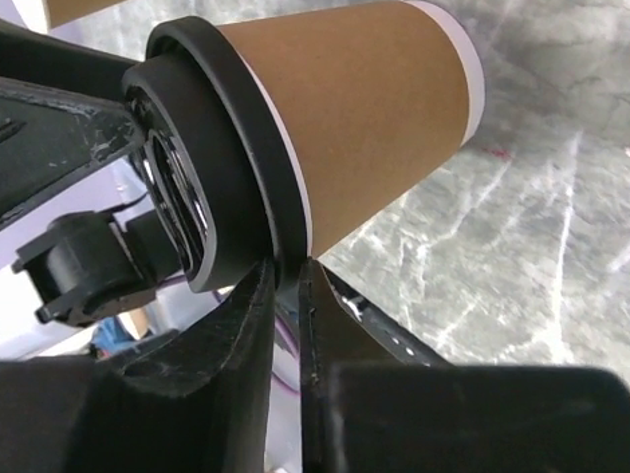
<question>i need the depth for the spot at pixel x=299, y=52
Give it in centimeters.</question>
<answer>13.9</answer>
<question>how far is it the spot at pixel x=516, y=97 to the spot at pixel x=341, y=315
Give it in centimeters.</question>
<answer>11.5</answer>
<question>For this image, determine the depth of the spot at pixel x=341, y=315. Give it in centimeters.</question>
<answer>10.1</answer>
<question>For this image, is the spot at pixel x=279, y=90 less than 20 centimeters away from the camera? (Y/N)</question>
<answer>Y</answer>
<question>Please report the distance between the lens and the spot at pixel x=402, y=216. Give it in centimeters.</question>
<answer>25.6</answer>
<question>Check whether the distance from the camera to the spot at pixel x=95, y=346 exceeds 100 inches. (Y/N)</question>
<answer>N</answer>
